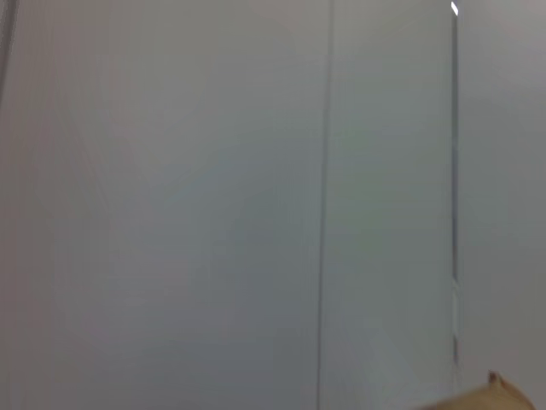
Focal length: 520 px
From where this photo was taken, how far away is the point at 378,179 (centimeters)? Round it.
80 centimeters.

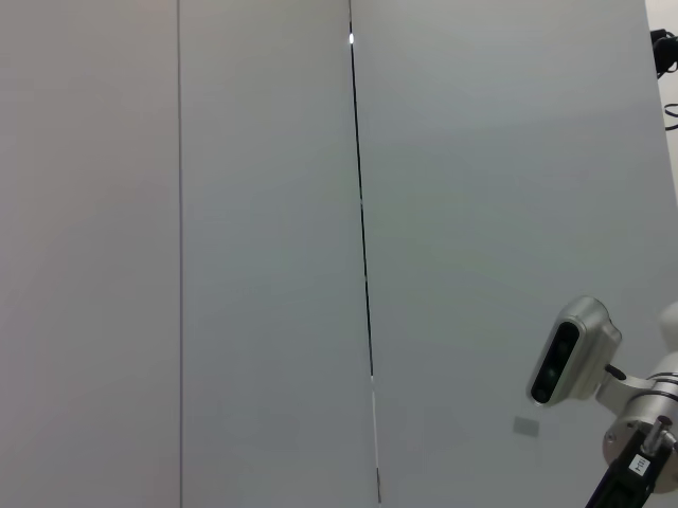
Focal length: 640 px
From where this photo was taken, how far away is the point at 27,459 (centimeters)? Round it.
42 centimeters.

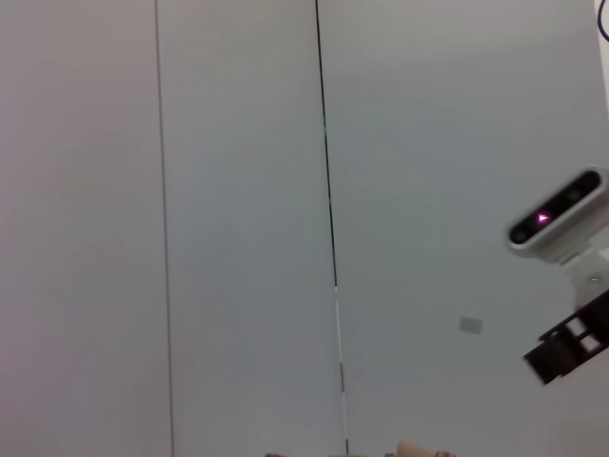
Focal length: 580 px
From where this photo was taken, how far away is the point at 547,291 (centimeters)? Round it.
79 centimeters.

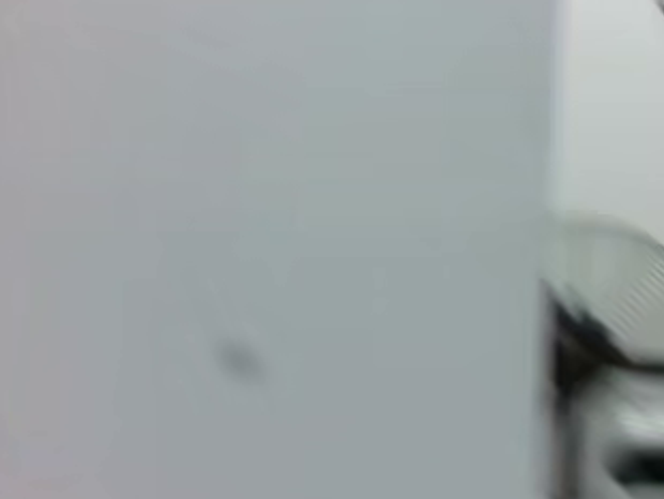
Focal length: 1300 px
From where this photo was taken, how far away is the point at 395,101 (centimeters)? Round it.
87 centimeters.

